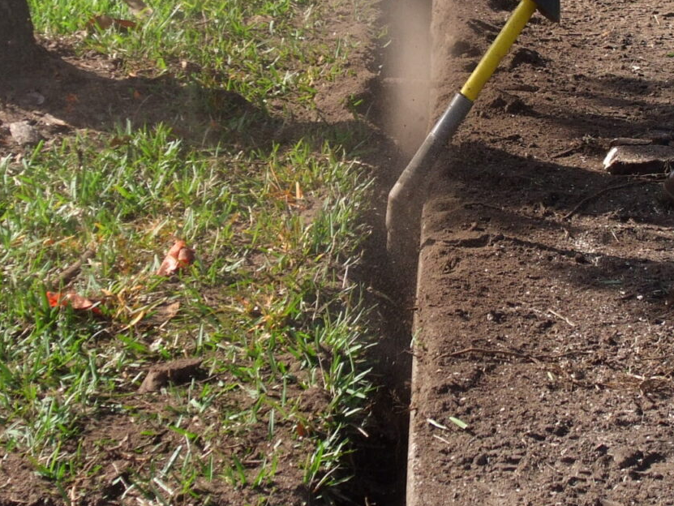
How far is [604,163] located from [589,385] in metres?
1.11

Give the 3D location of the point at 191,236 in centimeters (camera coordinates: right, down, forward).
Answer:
(-35, -4, 326)

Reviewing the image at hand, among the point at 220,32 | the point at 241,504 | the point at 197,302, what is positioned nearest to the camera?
the point at 241,504

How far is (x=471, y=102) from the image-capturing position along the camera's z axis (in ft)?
11.4

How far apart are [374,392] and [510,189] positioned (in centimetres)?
94

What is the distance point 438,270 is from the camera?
10.7 feet

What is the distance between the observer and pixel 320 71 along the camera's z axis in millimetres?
4167

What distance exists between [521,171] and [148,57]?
125 cm

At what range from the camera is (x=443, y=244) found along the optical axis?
11.1 ft

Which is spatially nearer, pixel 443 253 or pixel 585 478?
pixel 585 478

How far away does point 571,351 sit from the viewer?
2.97 metres

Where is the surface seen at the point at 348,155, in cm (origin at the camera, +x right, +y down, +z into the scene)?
(3, -28, 375)

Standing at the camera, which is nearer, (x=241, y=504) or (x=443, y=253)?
(x=241, y=504)

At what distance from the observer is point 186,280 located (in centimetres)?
313

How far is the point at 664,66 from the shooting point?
14.6ft

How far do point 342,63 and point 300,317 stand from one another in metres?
1.39

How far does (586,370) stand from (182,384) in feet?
2.85

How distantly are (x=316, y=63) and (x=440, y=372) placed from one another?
1.62m

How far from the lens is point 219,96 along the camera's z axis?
3.95 metres

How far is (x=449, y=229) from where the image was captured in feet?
11.3

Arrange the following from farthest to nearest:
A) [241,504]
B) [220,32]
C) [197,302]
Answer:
[220,32] → [197,302] → [241,504]

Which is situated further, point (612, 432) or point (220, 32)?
point (220, 32)

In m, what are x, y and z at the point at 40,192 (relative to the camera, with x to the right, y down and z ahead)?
(-0.76, -0.16, 3.44)
